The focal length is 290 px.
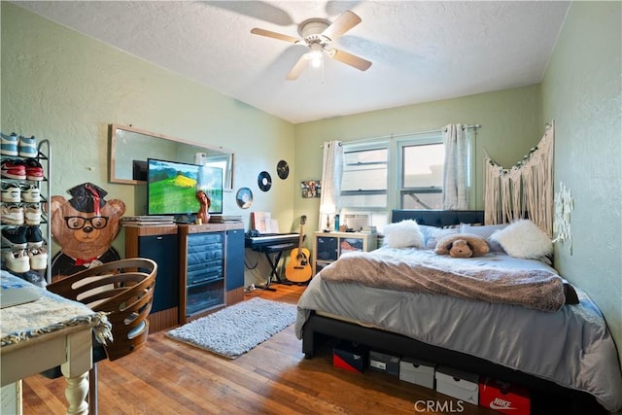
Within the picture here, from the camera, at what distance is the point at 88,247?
2.43m

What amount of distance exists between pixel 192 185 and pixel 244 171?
2.98 feet

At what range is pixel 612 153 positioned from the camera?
4.28 feet

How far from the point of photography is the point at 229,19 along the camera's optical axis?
2191 mm

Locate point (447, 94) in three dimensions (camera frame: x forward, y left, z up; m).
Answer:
(3.60, -1.70, 1.41)

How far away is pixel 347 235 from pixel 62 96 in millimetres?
3273

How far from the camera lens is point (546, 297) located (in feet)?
4.74

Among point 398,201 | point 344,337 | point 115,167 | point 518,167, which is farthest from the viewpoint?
point 398,201

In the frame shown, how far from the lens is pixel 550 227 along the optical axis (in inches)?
99.9

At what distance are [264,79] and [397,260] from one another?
2439 millimetres

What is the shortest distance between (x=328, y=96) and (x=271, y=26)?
152 centimetres

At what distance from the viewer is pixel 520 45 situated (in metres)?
2.48

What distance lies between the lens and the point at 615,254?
128 centimetres

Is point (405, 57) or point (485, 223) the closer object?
point (405, 57)

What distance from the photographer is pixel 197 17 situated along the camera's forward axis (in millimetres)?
2168

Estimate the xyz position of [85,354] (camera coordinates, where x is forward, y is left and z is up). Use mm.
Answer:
(840, 658, -428)

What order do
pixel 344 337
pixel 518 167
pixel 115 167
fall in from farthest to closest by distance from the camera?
1. pixel 518 167
2. pixel 115 167
3. pixel 344 337

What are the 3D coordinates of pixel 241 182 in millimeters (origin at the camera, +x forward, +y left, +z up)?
(3953, 952, 346)

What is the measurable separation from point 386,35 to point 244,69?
1.44 metres

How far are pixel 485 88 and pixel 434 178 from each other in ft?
3.89

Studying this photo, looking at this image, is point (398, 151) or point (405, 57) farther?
point (398, 151)

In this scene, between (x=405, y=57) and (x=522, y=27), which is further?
(x=405, y=57)

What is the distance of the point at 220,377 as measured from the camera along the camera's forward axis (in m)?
1.92
